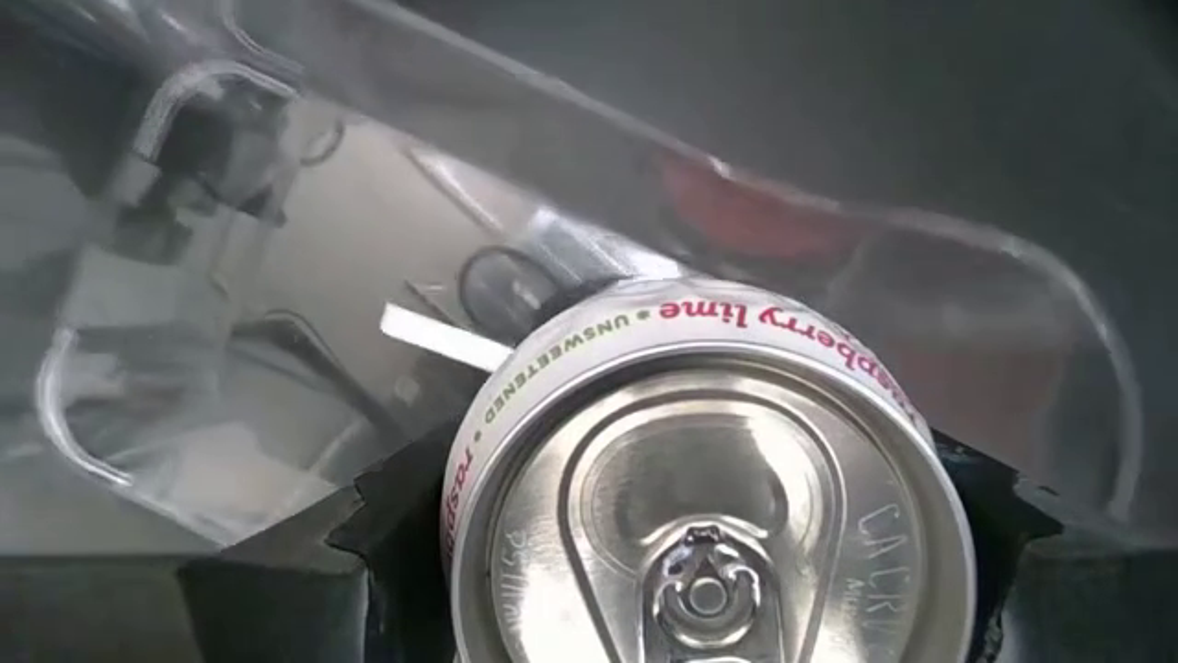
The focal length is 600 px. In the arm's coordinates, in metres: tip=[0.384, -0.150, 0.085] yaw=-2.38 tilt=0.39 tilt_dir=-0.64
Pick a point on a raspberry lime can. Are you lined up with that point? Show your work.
Raspberry lime can: at (709, 498)
Spot straight below the gripper: (655, 435)
Gap right in the picture ≈ 0.005 m
Gap up in the picture ≈ -0.001 m
Picture right, in the arm's axes = (cos(yaw), sin(yaw)) = (cos(-2.38), sin(-2.38)) = (-0.724, -0.690)
Picture up, in the arm's axes = (-sin(yaw), cos(yaw)) = (0.690, -0.724)
Move = gap right × picture right + gap up × picture up = 0.005 × (-0.724, -0.690) + (-0.001) × (0.690, -0.724) = (-0.004, -0.003) m
New position = tip + move = (0.384, -0.150) + (-0.004, -0.003) = (0.380, -0.153) m
Distance to move = √((-0.004)² + (-0.003)²) = 0.005 m
Lined up (within 0.02 m)? 0.005 < 0.02, so yes
